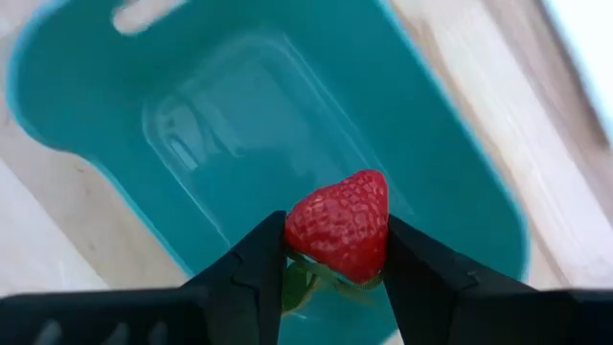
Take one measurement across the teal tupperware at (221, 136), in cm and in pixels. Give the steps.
True size ≈ 13.3 cm
Edge pixels: (30, 135), (475, 139)
Apparent size = √((475 − 30)² + (139 − 135)²) = 445 px
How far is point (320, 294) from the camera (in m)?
0.150
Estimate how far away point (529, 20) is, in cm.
17.1
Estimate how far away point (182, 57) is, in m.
0.133
